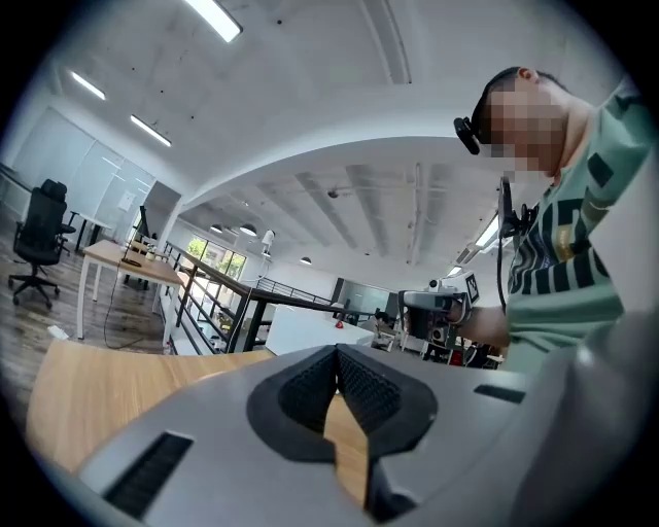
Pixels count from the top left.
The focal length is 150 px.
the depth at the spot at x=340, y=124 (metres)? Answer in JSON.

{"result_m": 1.10}

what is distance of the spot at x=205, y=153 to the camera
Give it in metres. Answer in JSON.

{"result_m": 2.89}

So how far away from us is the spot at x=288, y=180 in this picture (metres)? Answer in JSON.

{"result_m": 3.78}

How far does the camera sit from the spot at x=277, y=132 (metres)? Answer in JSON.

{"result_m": 1.77}

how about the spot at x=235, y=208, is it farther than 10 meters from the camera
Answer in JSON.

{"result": false}

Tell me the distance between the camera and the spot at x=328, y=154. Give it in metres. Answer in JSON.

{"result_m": 1.06}

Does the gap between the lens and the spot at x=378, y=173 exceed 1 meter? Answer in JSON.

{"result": true}

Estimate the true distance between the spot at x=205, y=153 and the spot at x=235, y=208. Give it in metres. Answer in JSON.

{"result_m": 3.27}

